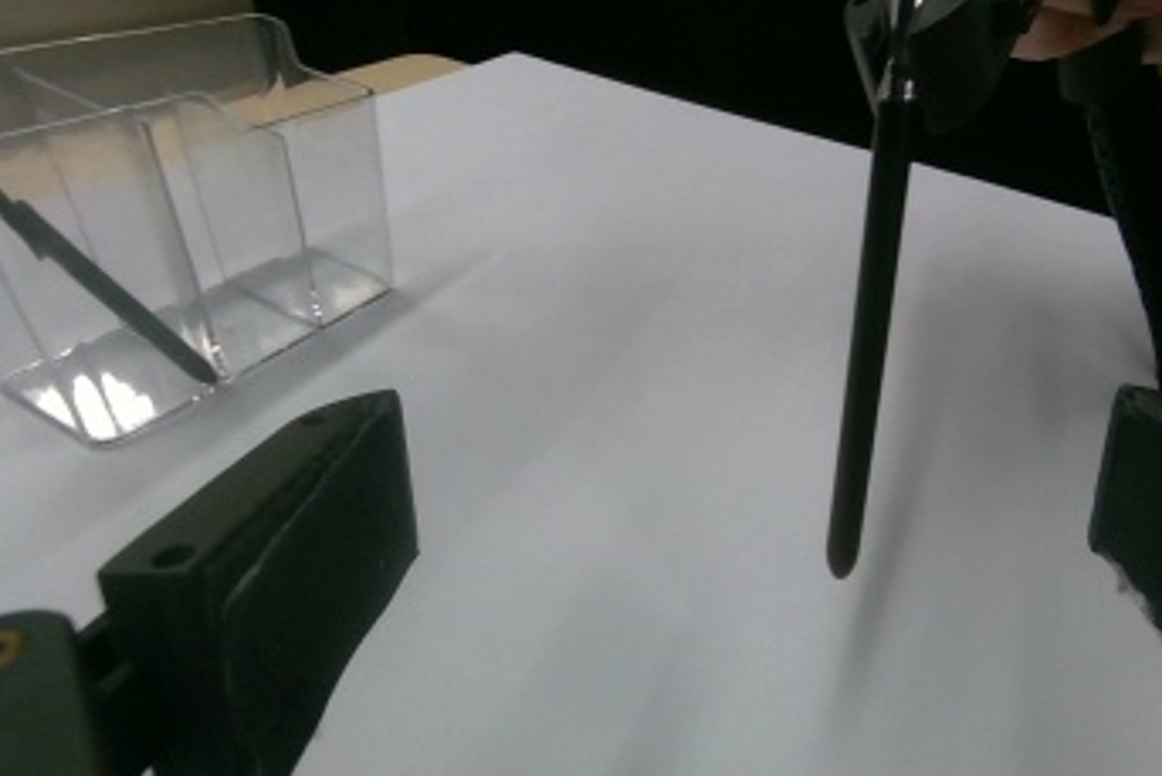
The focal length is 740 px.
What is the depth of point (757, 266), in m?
0.38
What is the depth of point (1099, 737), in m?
0.20
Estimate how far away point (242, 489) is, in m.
0.06
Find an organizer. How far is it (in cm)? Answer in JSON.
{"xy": [177, 215], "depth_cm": 21.8}
